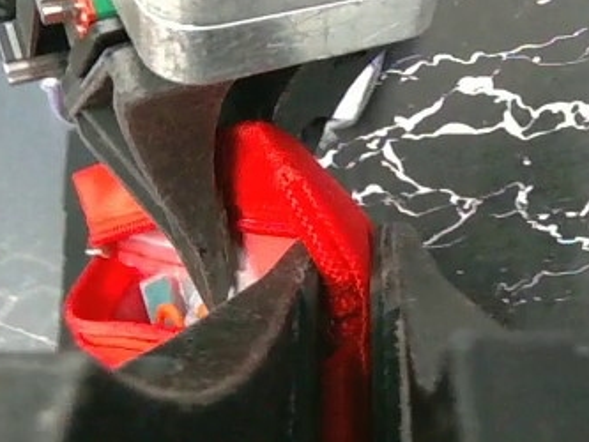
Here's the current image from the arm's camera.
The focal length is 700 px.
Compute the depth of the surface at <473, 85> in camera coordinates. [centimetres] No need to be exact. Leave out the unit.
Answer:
39
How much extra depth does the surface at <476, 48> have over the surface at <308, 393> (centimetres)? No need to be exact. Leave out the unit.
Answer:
30
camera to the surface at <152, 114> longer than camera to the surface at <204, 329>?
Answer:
Yes
